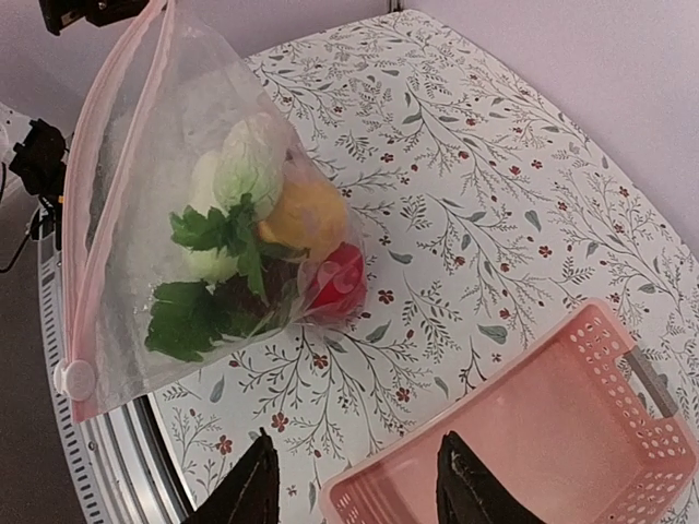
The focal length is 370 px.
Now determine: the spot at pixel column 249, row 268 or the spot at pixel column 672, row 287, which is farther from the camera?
the spot at pixel column 672, row 287
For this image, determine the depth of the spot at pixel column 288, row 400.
34.5 centimetres
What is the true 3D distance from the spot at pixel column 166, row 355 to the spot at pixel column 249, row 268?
7.8 centimetres
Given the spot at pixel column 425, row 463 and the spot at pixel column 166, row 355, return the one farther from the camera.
the spot at pixel column 425, row 463
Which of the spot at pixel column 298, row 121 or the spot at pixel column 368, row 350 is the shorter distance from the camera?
the spot at pixel column 368, row 350
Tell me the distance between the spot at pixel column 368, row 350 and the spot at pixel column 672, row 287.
41.2 centimetres
